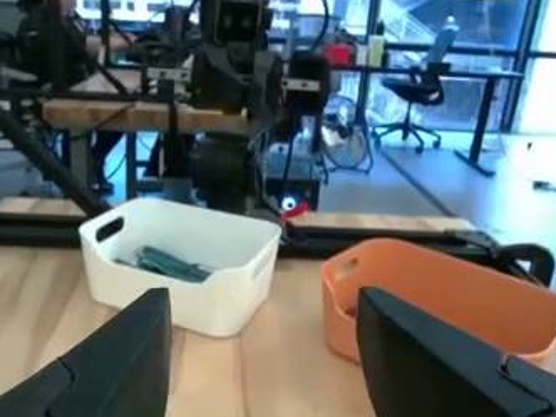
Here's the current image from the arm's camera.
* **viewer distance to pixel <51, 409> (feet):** 0.2
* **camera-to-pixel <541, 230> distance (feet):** 10.8
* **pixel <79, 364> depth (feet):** 0.2
